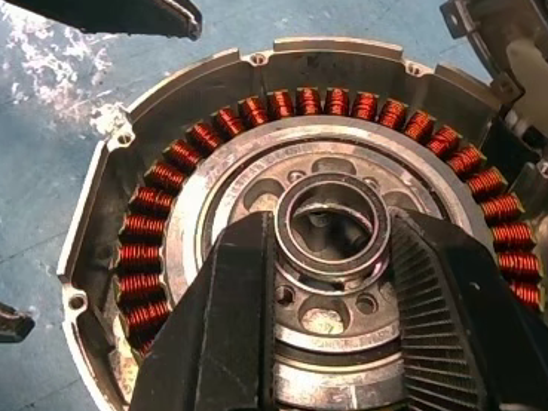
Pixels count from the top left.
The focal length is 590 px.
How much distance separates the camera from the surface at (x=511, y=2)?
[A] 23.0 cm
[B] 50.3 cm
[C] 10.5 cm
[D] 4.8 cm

C

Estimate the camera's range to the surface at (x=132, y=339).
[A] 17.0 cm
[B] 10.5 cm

B

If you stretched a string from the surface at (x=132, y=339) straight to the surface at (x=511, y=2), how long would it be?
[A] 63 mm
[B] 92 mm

B

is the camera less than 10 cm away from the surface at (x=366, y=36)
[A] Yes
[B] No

B

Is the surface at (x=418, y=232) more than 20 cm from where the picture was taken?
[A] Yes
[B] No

B

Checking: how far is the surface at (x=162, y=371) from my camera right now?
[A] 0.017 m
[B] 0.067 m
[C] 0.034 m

B

